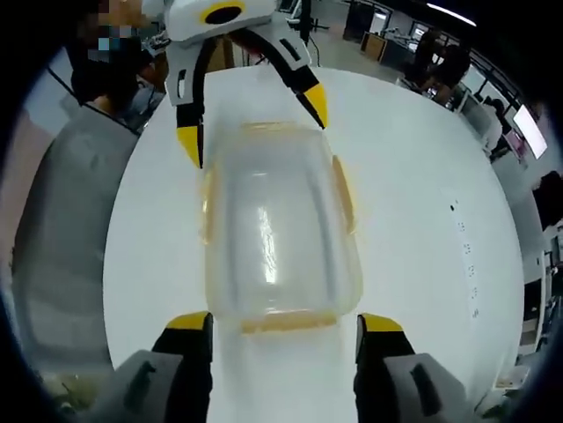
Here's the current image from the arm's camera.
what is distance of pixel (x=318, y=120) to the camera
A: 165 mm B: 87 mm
A
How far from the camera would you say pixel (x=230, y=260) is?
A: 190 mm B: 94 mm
A
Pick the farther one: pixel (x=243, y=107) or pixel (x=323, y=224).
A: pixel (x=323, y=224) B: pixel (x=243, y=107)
B
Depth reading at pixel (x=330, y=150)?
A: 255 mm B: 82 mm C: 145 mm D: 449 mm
A
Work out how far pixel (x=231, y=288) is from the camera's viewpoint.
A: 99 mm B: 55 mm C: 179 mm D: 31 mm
C
